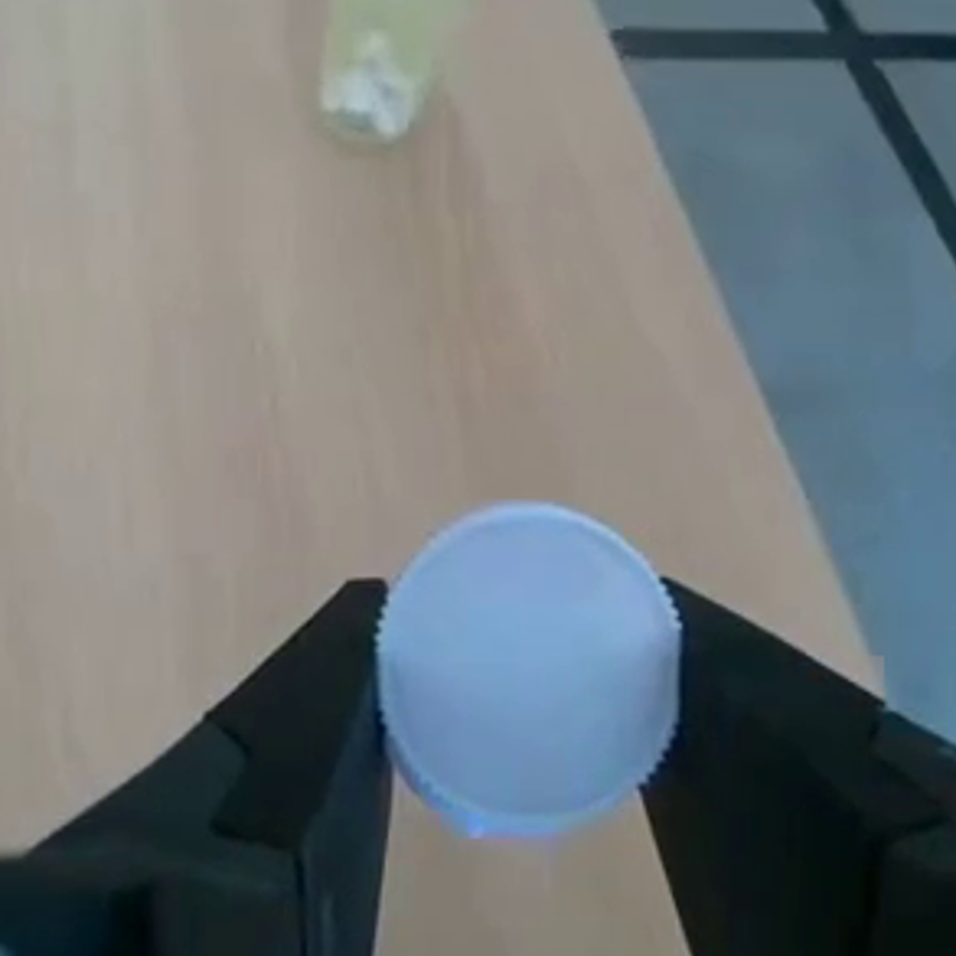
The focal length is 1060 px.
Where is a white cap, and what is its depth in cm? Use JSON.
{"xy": [526, 667], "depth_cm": 9.1}
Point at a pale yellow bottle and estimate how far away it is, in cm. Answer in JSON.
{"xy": [373, 34], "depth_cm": 22.0}
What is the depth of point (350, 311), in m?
0.213
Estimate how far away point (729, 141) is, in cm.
172.0
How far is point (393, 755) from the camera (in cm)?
9.1
